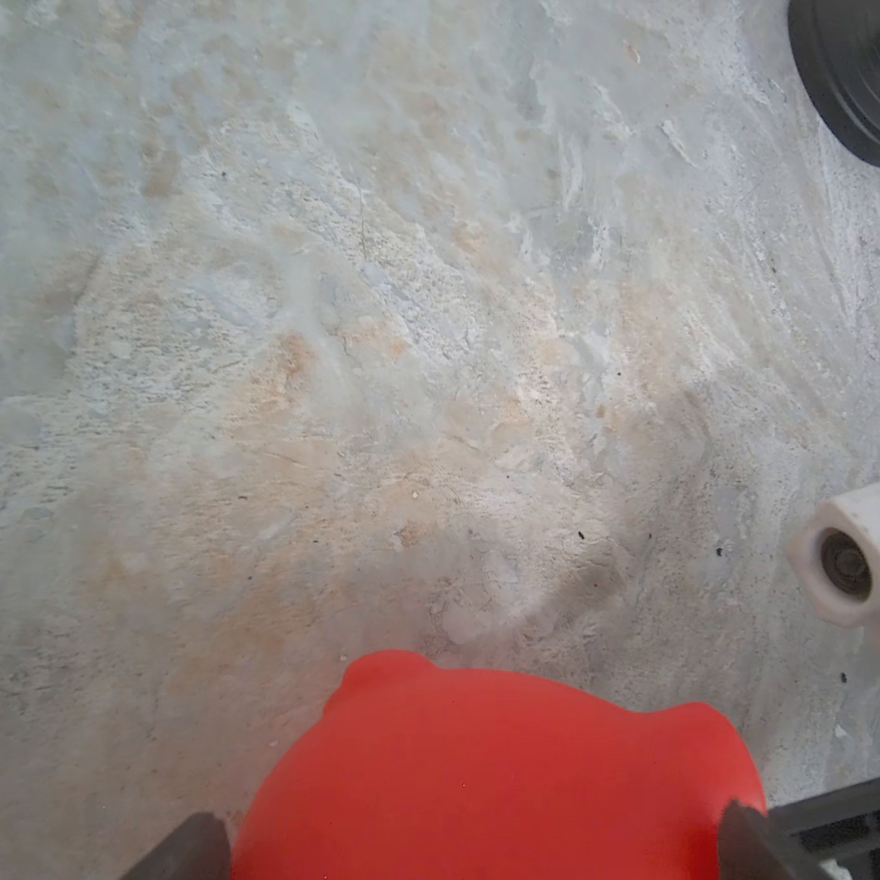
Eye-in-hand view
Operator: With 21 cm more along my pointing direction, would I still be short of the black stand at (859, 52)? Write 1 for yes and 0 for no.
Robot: 1
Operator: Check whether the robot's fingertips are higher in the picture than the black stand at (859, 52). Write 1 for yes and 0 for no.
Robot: 0.
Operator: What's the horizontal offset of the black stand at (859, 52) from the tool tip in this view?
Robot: 21.7 cm right.
